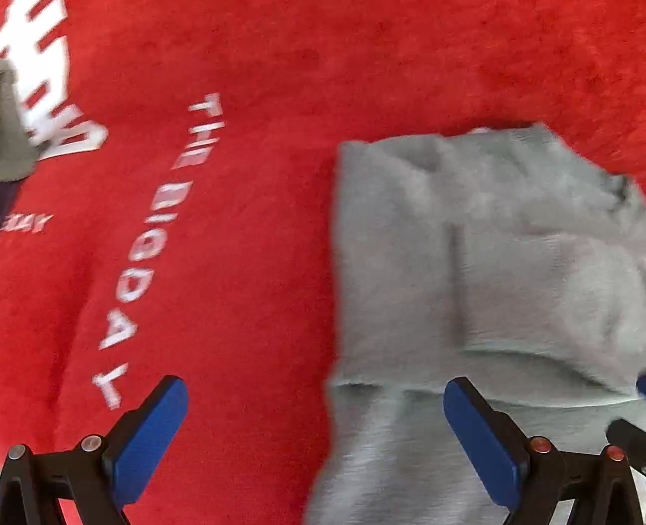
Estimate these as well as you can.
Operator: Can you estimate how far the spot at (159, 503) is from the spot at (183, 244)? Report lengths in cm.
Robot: ~20.5 cm
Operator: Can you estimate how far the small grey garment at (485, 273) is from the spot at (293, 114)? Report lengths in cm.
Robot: ~21.3 cm
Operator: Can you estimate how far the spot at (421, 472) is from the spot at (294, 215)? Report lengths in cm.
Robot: ~18.7 cm
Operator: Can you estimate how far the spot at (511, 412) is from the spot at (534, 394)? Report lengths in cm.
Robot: ~1.7 cm
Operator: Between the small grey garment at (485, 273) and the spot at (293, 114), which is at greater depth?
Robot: Looks like the spot at (293, 114).
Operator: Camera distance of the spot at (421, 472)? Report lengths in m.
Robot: Roughly 0.128 m from the viewpoint.
